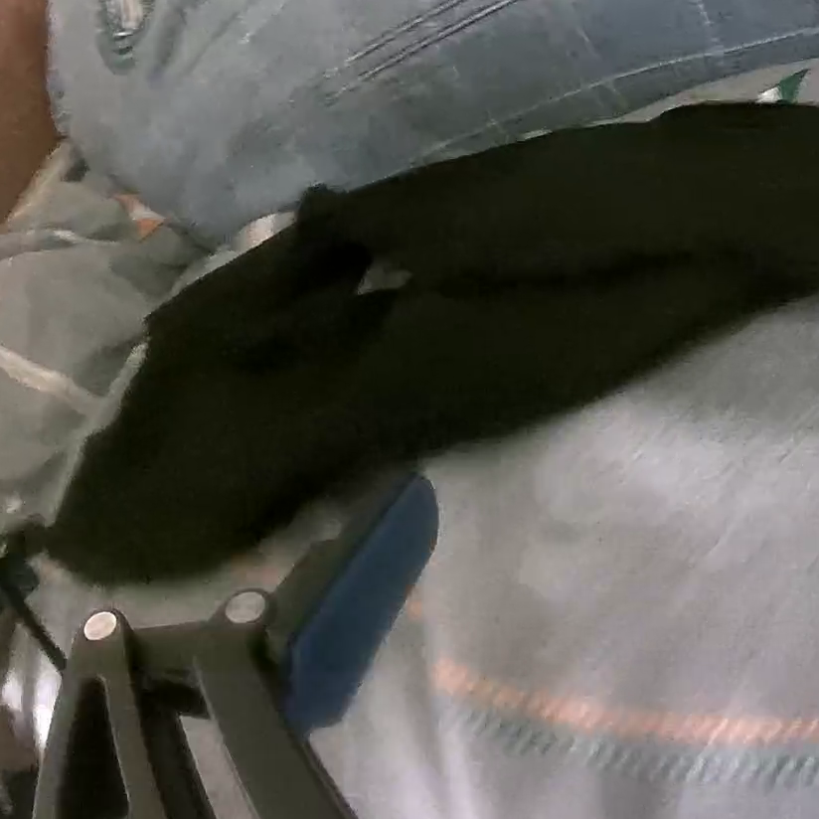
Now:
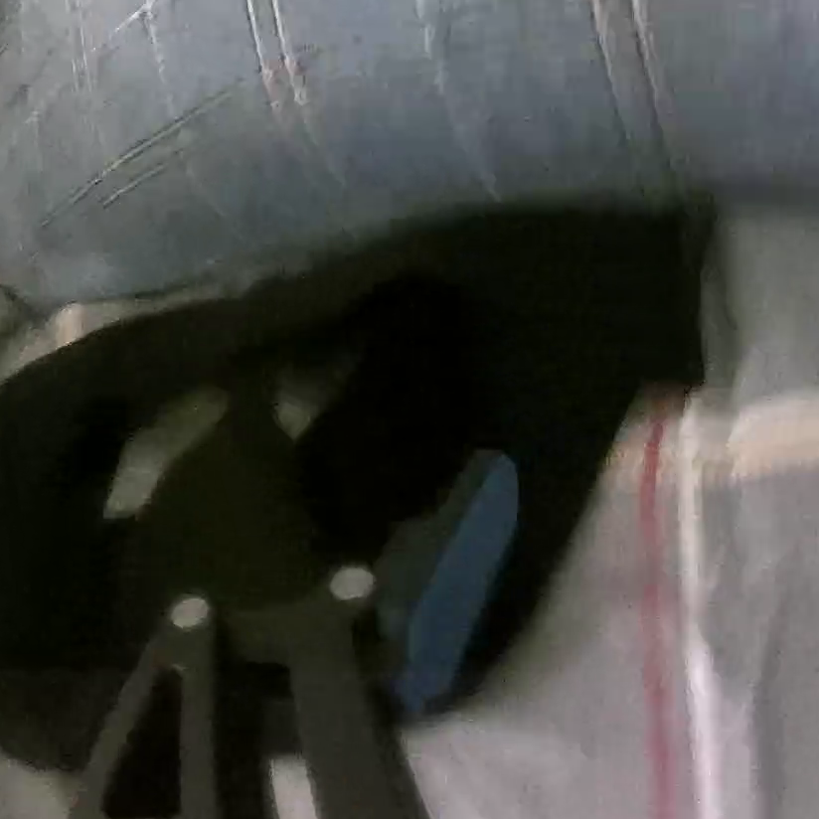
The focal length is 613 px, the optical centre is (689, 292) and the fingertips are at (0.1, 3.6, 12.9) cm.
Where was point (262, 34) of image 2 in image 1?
out of view
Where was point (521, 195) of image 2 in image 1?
[738, 47]
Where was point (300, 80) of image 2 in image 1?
out of view
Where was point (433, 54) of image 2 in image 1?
out of view
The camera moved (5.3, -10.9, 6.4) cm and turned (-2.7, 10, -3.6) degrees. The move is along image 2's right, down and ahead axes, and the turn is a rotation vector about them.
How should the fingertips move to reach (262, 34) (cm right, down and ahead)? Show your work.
Same point in image 1: out of view, so can't triangulate
Depth ~ 19.9 cm
Right of the camera ~ -18.4 cm
Down from the camera ~ -11.2 cm
Offset = (right, down, depth) - fingertips = (-18.4, -11.2, 19.9) - (0.1, 3.6, 12.9) = (-18.5, -14.8, 7.0) cm
Between the fingers? no
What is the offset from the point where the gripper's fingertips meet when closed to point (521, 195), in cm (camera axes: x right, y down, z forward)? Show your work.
Same point in image 1: (738, 47)
Lens distortion: too large to triangulate
Depth ~ 25.2 cm
Right of the camera ~ -7.2 cm
Down from the camera ~ -4.2 cm
Offset = (right, down, depth) - fingertips = (-7.2, -4.2, 25.2) - (0.1, 3.6, 12.9) = (-7.3, -7.8, 12.3) cm
Between the fingers? no
